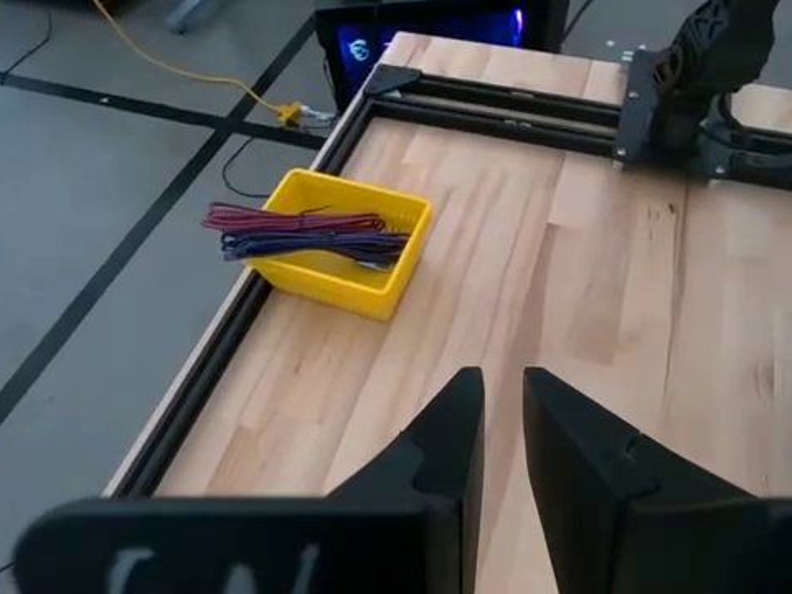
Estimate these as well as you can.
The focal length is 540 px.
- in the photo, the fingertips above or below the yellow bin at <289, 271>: below
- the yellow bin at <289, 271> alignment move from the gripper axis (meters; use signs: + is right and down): (-0.160, 0.082)
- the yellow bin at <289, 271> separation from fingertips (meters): 0.403
